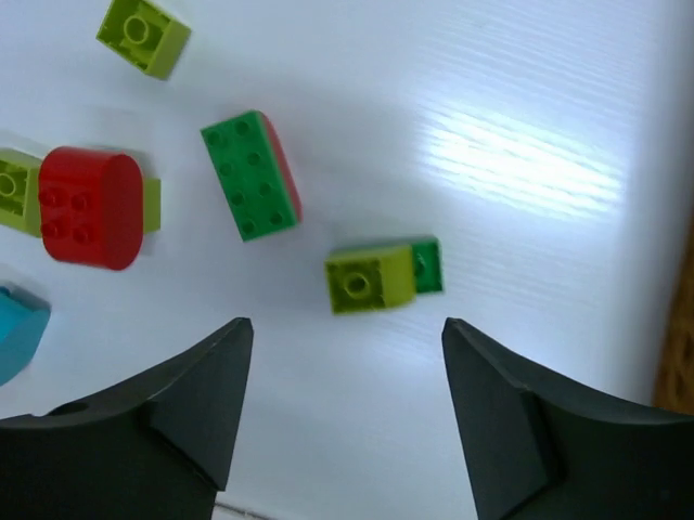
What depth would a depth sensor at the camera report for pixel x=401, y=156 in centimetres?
24.0
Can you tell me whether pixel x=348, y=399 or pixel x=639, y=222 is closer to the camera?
pixel x=639, y=222
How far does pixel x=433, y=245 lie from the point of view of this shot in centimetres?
24.0
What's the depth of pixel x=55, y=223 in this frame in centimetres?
20.8
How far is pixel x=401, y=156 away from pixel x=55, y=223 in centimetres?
18.1
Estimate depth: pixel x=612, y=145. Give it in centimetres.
22.8
